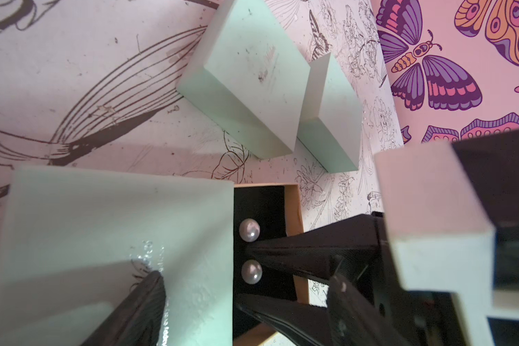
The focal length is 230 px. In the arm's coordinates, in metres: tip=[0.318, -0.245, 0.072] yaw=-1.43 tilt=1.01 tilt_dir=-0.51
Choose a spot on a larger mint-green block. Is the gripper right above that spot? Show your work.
Larger mint-green block: pixel (246, 69)
Spot straight below the gripper: (209, 275)
Offset right in the picture ≈ 0.021 m
Offset up in the picture ≈ 0.115 m
Picture right, in the arm's axes = (cos(yaw), sin(yaw)) = (cos(-1.43), sin(-1.43)) = (0.140, -0.990)
Picture up, in the arm's axes = (-sin(yaw), cos(yaw)) = (0.990, 0.140)
Move = offset right × picture right + offset up × picture up = 0.021 × (0.140, -0.990) + 0.115 × (0.990, 0.140) = (0.117, -0.005) m
Target = tip + move = (0.318, -0.245) + (0.117, -0.005) = (0.435, -0.250) m
Length of the move = √(0.117² + (-0.005)²) = 0.117 m
Lined up (within 0.02 m)? 0.117 ≥ 0.02, so no
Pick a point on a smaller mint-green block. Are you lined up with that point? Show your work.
Smaller mint-green block: pixel (331, 112)
Spot straight below the gripper: (209, 275)
Offset right in the picture ≈ 0.140 m
Offset up in the picture ≈ 0.123 m
Picture right, in the arm's axes = (cos(yaw), sin(yaw)) = (cos(-1.43), sin(-1.43)) = (0.140, -0.990)
Picture up, in the arm's axes = (-sin(yaw), cos(yaw)) = (0.990, 0.140)
Move = offset right × picture right + offset up × picture up = 0.140 × (0.140, -0.990) + 0.123 × (0.990, 0.140) = (0.141, -0.121) m
Target = tip + move = (0.318, -0.245) + (0.141, -0.121) = (0.459, -0.366) m
Length of the move = √(0.141² + (-0.121)²) = 0.186 m
Lined up (within 0.02 m)? 0.186 ≥ 0.02, so no
